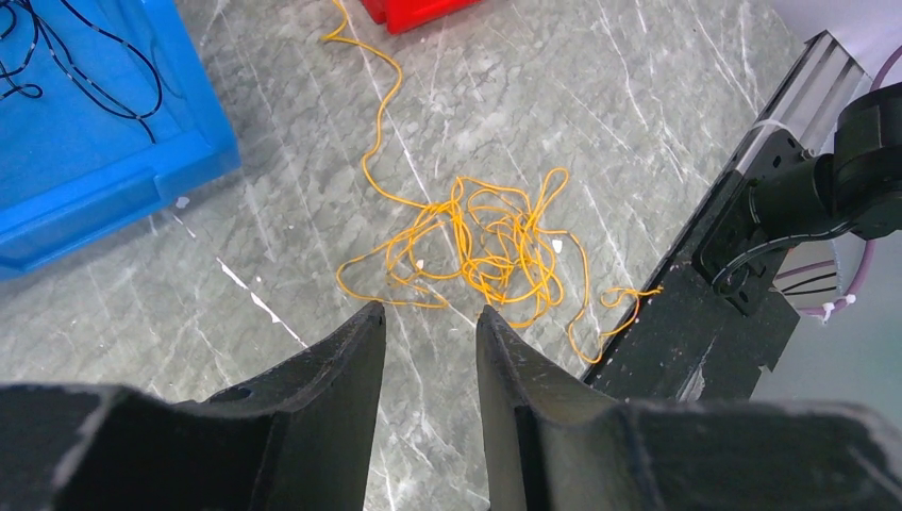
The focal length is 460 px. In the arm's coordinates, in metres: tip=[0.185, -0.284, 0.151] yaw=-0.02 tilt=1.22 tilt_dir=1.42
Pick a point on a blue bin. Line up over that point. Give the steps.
Blue bin: pixel (88, 178)
Going straight down, the gripper lands at: (361, 354)
Gap right in the picture ≈ -0.133 m
Gap up in the picture ≈ 0.062 m
Picture right, in the arm's axes = (cos(yaw), sin(yaw)) = (cos(-0.02), sin(-0.02)) = (1.000, -0.020)
Picture up, in the arm's axes = (-sin(yaw), cos(yaw)) = (0.020, 1.000)
Move = gap right × picture right + gap up × picture up = -0.133 × (1.000, -0.020) + 0.062 × (0.020, 1.000) = (-0.132, 0.065) m
Goal = tip + move = (0.185, -0.284) + (-0.132, 0.065) = (0.053, -0.219) m
Length of the move = √((-0.132)² + 0.065²) = 0.147 m
Lined up to begin with (within 0.02 m)? 0.147 ≥ 0.02, so no
